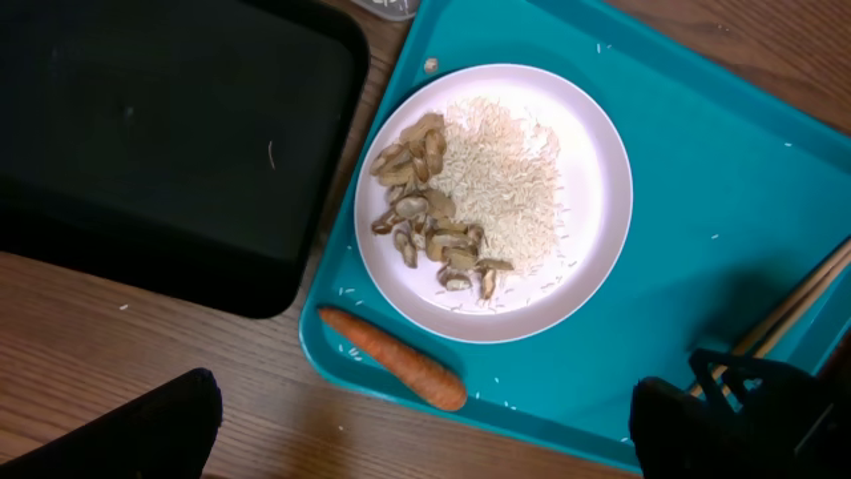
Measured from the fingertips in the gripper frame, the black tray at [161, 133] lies 16.5 cm left, 1.5 cm up and 19.8 cm forward.
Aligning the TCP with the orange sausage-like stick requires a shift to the left.
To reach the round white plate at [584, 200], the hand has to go right.
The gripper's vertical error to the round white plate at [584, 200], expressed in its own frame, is 3.6 cm down.
